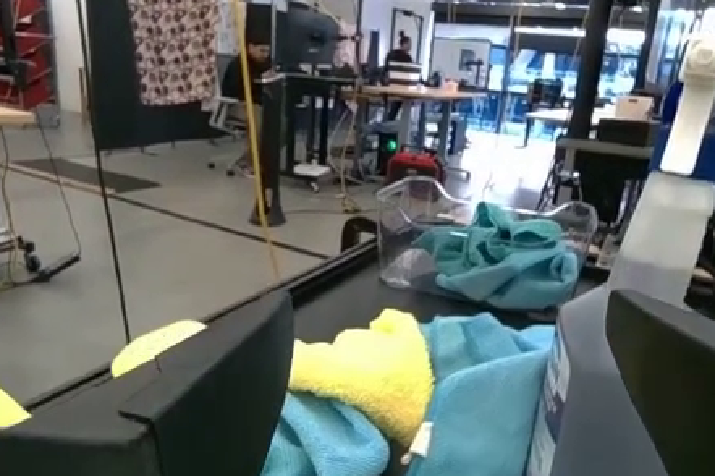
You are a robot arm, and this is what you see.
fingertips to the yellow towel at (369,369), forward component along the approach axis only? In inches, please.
Measured along the approach axis, the fingertips are short of the yellow towel at (369,369) by 7.2 inches.
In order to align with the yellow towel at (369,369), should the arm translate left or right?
To line up with the yellow towel at (369,369), the gripper must shift left.
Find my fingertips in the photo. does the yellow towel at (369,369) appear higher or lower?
The yellow towel at (369,369) is lower in the photo.
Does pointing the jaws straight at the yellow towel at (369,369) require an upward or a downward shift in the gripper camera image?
To point right at the yellow towel at (369,369), the image-frame shift for the gripper is down.
